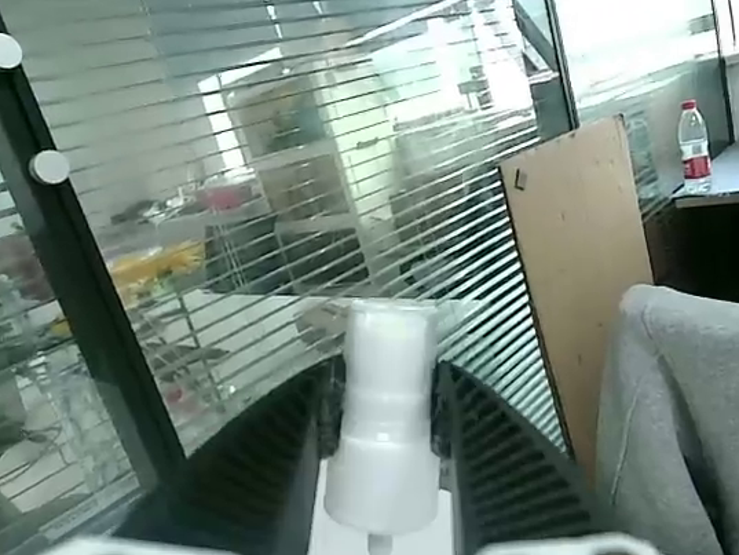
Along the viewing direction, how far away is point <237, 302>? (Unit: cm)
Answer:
around 73.3 cm
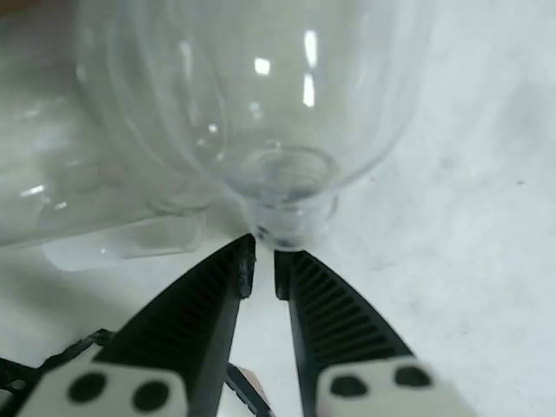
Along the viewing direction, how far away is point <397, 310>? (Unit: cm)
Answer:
around 13.3 cm
